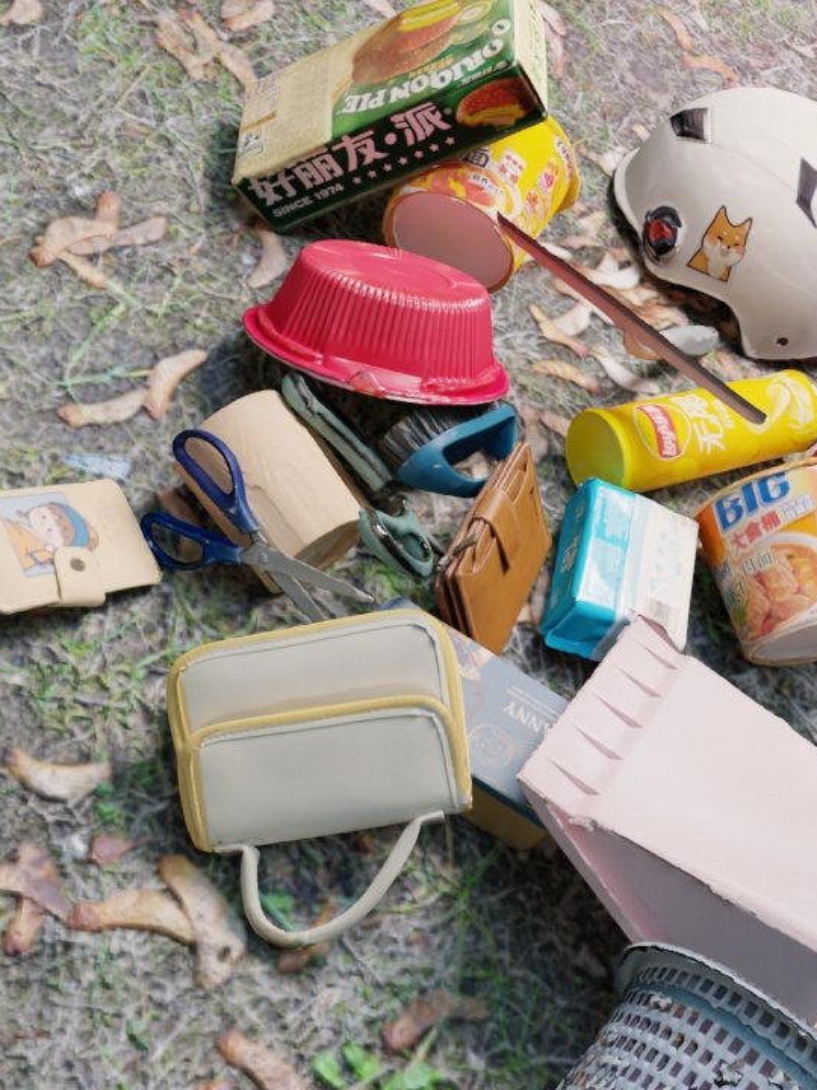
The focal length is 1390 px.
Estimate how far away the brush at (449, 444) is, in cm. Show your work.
Edges: (380, 450), (518, 439)
Real size parallel to the image plane: about 9.7 cm
Size in the image = sqrt((518 - 380)^2 + (450 - 439)^2) = 138 px
Distance from the camera = focal length * real size / size in the image = 1390 * 9.7 / 138 = 97.7 cm
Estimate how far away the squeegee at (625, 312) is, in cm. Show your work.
Edges: (496, 218), (761, 423)
Real size parallel to the image plane: about 26.2 cm
Size in the image = sqrt((761 - 496)^2 + (423 - 218)^2) = 335 px
Distance from the camera = focal length * real size / size in the image = 1390 * 26.2 / 335 = 108.7 cm
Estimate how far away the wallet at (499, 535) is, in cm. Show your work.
Edges: (530, 448), (446, 622)
Real size parallel to the image plane: about 12.8 cm
Size in the image = sqrt((530 - 446)^2 + (622 - 448)^2) = 193 px
Distance from the camera = focal length * real size / size in the image = 1390 * 12.8 / 193 = 92.2 cm
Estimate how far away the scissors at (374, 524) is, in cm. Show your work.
Edges: (291, 372), (422, 579)
Real size parallel to the image plane: about 15.8 cm
Size in the image = sqrt((422 - 291)^2 + (579 - 372)^2) = 245 px
Distance from the camera = focal length * real size / size in the image = 1390 * 15.8 / 245 = 89.6 cm
